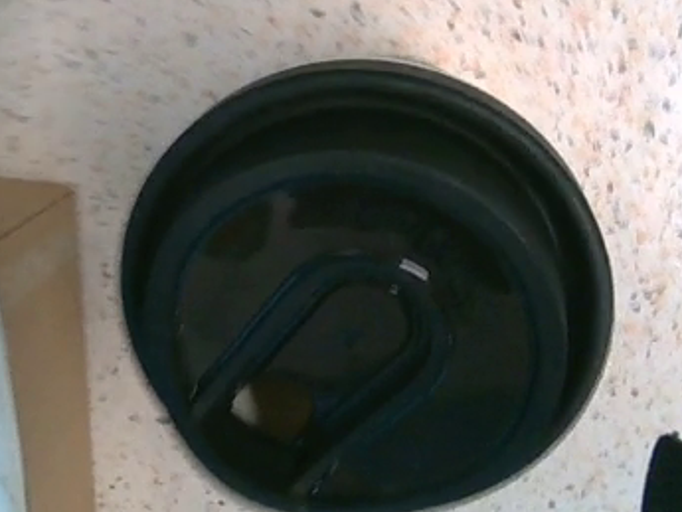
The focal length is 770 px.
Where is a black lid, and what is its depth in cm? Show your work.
Location: (366, 271)
Endpoints: (159, 392), (576, 183)
Span in the image = √((576 − 159)² + (392 − 183)²) = 466 px
True span ≈ 7.9 cm
Depth = focal length × true span ÷ span in the image = 770 × 7.9 ÷ 466 = 13.1 cm
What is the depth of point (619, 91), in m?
0.23
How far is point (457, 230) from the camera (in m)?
0.12
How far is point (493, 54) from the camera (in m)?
0.23
